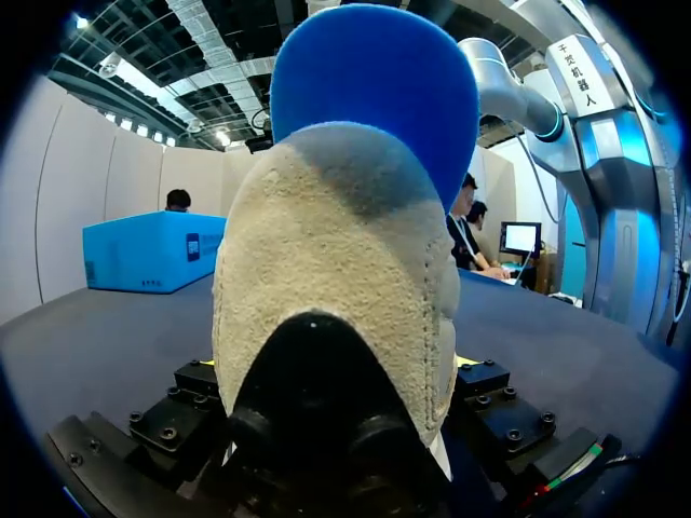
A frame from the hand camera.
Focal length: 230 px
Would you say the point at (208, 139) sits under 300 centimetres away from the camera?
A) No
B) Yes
A) No

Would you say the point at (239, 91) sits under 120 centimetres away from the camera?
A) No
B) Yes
A) No

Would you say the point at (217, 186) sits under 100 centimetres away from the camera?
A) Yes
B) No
B) No

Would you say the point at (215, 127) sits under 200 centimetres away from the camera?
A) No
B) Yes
A) No

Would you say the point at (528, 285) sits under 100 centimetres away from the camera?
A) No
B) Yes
A) No

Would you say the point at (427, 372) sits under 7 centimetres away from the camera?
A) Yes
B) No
A) Yes

